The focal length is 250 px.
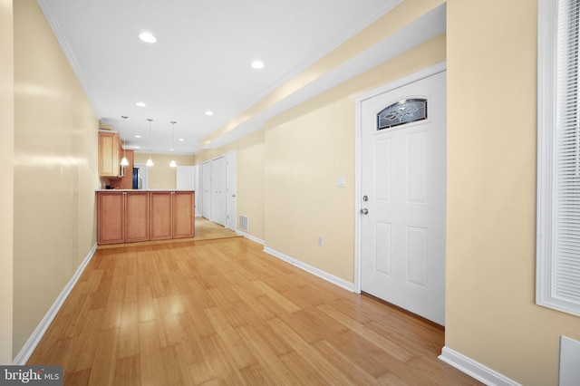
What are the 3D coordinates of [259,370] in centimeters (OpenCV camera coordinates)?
(-20, 114, 164)

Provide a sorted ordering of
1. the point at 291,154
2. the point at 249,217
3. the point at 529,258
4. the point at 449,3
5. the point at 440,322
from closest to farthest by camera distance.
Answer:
the point at 529,258, the point at 449,3, the point at 440,322, the point at 291,154, the point at 249,217

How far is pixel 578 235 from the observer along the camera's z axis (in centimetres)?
123

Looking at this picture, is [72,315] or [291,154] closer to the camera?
[72,315]

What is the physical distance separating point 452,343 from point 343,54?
267 centimetres

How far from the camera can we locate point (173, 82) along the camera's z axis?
3764mm

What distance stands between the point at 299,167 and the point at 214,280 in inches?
78.3

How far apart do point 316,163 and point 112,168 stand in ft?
15.8

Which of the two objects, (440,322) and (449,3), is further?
(440,322)

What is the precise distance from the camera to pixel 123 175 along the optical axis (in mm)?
7367

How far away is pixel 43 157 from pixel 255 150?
3.85 m

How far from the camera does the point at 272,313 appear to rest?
7.84ft

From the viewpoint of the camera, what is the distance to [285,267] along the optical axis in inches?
150

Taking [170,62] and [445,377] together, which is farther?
[170,62]

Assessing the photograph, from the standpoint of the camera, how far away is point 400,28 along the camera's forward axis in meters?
2.06

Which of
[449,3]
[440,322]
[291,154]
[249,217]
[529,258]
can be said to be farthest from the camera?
[249,217]

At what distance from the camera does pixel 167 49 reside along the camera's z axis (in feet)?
9.41

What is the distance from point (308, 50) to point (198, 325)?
3.00 meters

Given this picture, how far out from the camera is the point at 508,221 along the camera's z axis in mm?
1452

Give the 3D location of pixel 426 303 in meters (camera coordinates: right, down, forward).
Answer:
(1.20, 0.98, 2.25)

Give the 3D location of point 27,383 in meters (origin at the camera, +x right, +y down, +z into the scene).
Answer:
(-1.37, 1.00, 1.33)

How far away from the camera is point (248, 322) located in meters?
2.24

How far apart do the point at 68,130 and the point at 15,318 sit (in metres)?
2.10
